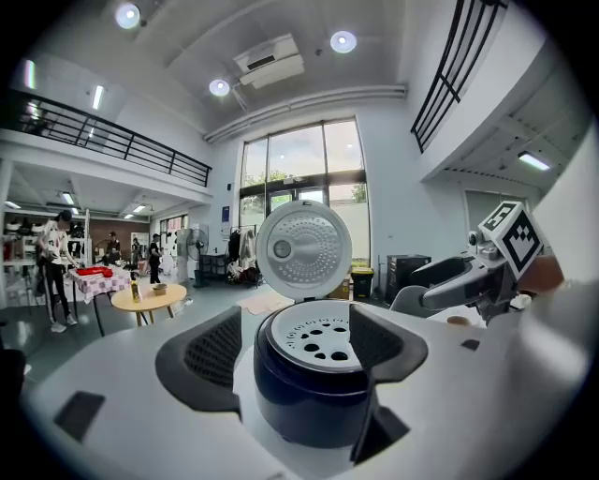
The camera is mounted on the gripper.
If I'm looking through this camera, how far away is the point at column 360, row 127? 312.6 cm
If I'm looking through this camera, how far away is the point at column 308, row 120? 372.0 cm
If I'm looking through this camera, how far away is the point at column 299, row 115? 360.7 cm
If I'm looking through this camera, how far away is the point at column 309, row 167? 381.9 cm
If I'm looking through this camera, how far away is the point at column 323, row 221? 41.0 cm
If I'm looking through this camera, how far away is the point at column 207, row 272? 432.9 cm
